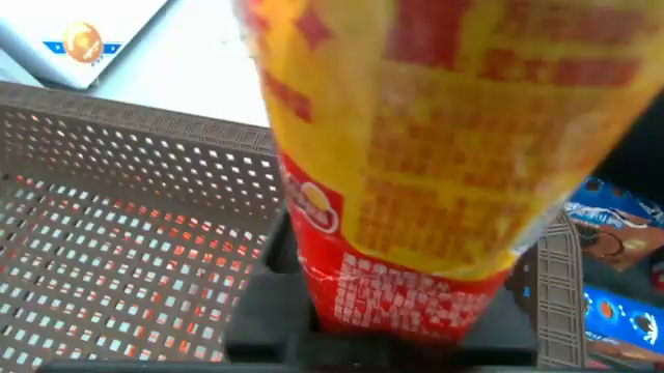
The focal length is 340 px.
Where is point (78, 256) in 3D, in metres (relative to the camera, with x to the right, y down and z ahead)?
(-0.181, 0.047, 0.240)

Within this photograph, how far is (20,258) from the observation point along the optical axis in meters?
0.242

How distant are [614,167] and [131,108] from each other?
0.560 m

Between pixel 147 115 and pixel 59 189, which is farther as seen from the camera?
pixel 59 189

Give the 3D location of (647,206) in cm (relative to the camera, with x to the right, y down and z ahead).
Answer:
(41.9, 2.1, 44.5)

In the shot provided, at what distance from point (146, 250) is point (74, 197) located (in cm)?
8.0

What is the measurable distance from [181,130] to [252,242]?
91mm

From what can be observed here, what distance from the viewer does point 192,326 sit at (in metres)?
0.217

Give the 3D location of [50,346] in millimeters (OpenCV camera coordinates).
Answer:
(-183, 101, 218)

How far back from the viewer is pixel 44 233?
0.249 metres

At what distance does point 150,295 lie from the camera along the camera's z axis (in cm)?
22.6

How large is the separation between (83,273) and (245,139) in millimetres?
161

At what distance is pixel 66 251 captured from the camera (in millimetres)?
243

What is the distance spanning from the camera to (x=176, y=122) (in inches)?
7.57

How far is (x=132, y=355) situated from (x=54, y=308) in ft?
0.223

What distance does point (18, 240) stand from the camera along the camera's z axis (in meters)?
0.247

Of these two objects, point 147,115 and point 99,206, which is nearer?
point 147,115

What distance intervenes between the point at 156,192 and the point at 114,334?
9.7 cm

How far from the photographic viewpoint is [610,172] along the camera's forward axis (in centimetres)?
46.1

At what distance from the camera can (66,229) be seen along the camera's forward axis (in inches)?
9.82
